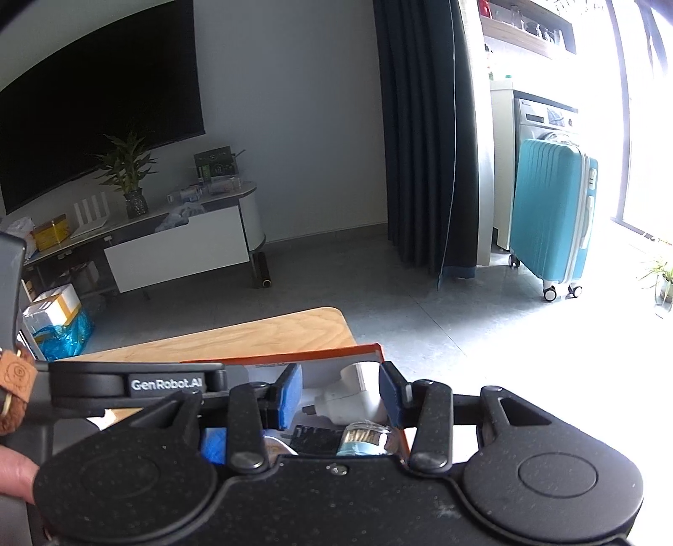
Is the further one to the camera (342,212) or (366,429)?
(342,212)

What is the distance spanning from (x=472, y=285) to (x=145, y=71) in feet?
5.511

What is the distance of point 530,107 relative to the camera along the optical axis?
1008mm

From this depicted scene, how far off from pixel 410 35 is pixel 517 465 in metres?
1.258

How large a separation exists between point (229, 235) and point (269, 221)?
44.1cm

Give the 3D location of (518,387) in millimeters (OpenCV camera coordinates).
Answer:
(472, 240, 702)

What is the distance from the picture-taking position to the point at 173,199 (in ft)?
3.685

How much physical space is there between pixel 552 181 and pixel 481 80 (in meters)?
0.436

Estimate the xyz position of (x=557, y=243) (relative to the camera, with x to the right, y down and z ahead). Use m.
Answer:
(0.759, -0.184, 0.886)

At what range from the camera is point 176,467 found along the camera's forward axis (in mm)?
49

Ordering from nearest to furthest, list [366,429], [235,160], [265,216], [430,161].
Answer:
[366,429], [430,161], [235,160], [265,216]

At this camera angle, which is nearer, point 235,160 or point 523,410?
point 523,410

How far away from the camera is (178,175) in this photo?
4.042ft

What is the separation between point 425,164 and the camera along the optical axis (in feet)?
3.469

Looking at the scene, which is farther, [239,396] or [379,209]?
[379,209]

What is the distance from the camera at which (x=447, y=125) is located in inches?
34.01

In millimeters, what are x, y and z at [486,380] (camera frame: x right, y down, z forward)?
(391, 222, 743)

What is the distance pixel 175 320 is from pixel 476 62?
149.6cm

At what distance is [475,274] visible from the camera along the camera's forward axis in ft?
3.733

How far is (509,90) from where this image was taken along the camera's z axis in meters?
0.992

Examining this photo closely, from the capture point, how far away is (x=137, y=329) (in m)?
1.091

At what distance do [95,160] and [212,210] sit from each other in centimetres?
72.5

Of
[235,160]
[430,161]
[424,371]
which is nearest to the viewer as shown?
[424,371]
